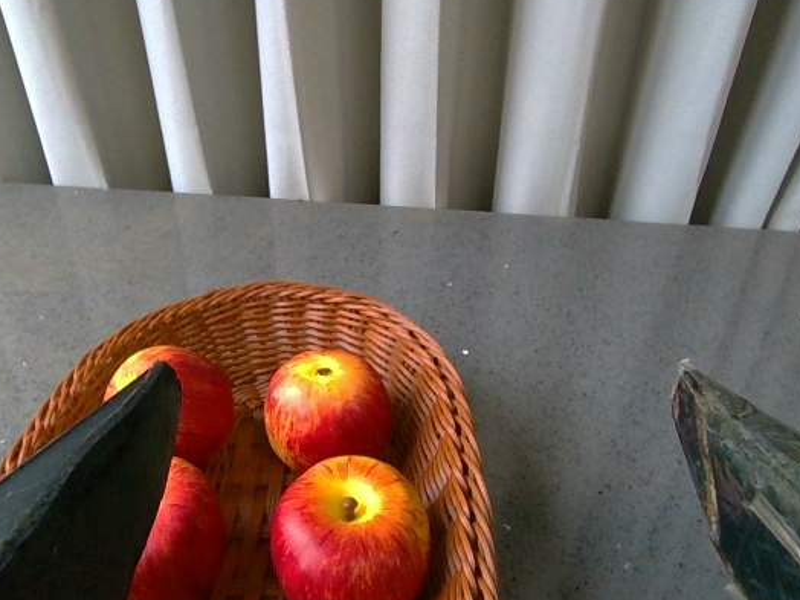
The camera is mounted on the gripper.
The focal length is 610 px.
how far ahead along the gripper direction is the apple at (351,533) Roughly 0.083 m
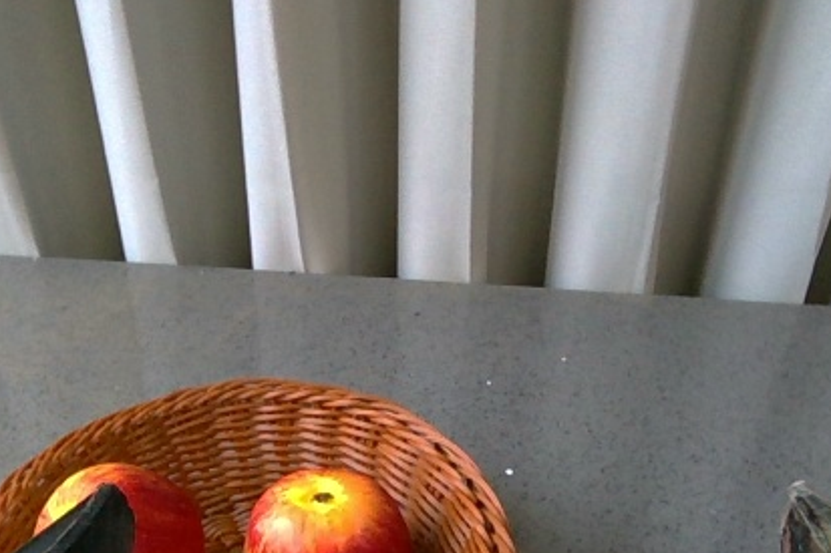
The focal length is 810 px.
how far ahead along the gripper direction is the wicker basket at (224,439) Roughly 0.268 m
